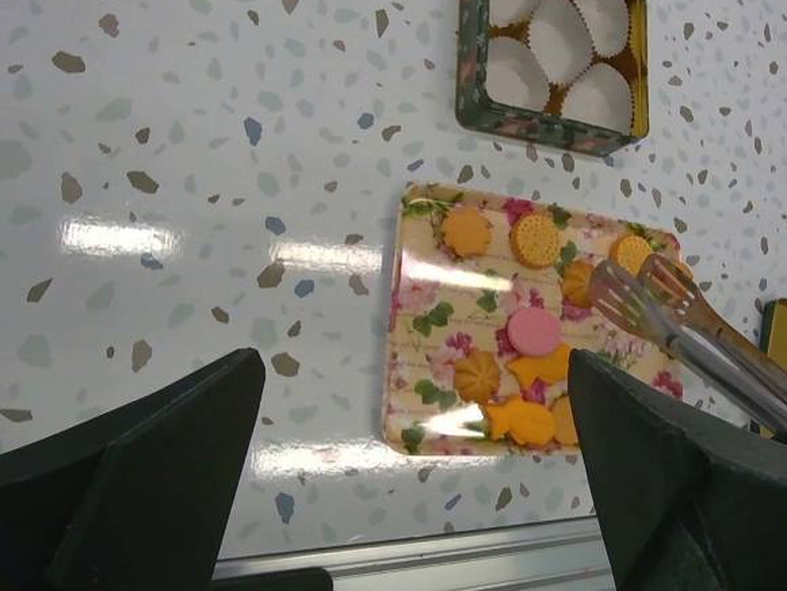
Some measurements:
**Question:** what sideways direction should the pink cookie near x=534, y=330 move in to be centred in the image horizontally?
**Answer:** left

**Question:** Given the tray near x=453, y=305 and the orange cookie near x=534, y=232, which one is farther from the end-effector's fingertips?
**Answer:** the orange cookie

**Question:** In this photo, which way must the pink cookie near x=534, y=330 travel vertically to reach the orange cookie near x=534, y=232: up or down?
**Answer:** up

